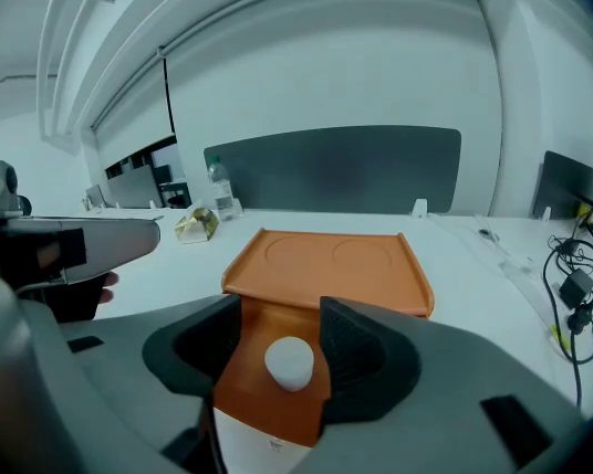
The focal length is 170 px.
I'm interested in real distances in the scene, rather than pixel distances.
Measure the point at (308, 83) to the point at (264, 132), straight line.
29.0 cm

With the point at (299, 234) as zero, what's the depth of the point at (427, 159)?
6.8 cm

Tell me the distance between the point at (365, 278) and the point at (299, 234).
13.9 cm

